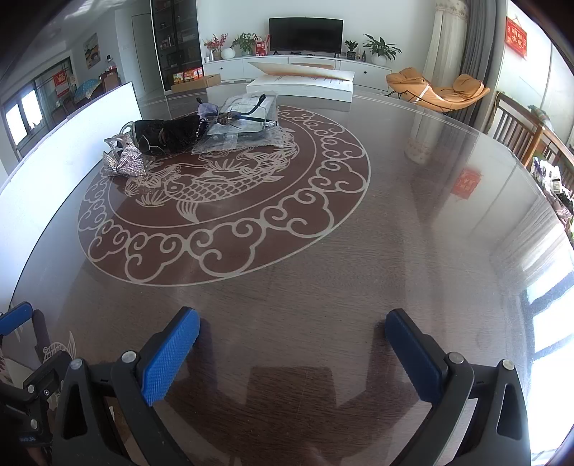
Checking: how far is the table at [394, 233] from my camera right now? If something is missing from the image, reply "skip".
14.9 cm
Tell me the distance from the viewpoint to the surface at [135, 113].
28.6 cm
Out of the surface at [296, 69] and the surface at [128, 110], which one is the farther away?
the surface at [296, 69]
